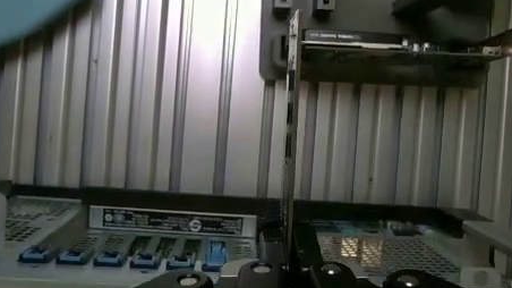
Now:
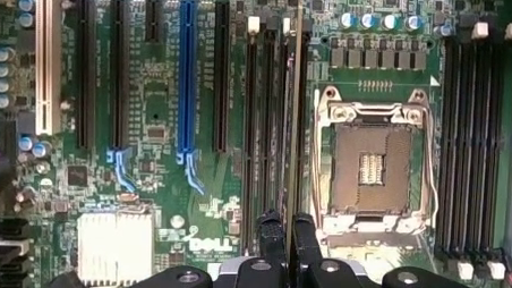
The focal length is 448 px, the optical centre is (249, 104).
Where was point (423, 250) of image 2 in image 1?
out of view
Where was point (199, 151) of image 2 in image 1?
out of view
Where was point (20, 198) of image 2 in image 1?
out of view
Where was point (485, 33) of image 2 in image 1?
out of view
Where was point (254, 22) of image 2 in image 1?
out of view
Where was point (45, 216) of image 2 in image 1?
out of view
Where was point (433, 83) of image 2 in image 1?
out of view
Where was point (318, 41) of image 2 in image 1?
out of view
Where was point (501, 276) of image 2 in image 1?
out of view
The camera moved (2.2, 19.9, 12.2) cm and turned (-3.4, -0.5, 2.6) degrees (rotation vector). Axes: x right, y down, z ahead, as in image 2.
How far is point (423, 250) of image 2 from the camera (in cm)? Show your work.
Match in image 1: out of view, so can't triangulate
Estimated depth ≈ 28.3 cm
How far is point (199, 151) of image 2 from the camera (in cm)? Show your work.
Match in image 1: out of view, so can't triangulate
Estimated depth ≈ 27.5 cm
